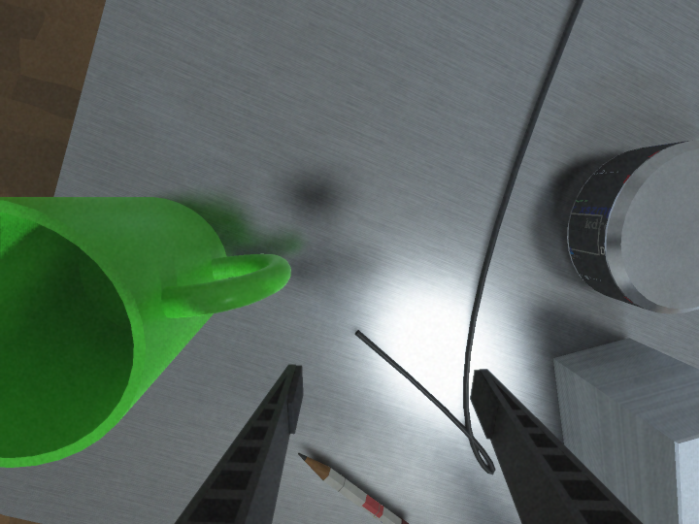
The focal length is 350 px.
1. How far vertically does the box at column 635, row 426 sit from the gripper's forward line, in the gripper's own frame? Measure in centimetres. Return JSON. Count down as positive.
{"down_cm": 5.0}
2. Does reaching the box mean moving the hand left or right? Return JSON.
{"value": "right"}
3. What's the approach-axis offset to the mug from the fingertips? Measure in centimetres. Return JSON.
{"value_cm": 5.5}
4. The distance from the gripper fingertips to the can is what? Measure in centimetres. Return JSON.
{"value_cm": 14.6}
5. What's the approach distance from the fingertips to the pencil? Measure in centimetres. Return JSON.
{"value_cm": 5.8}
6. you're the gripper. is point column 332, row 134 less than 22 centimeters from your fingertips? Return JSON.
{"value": true}
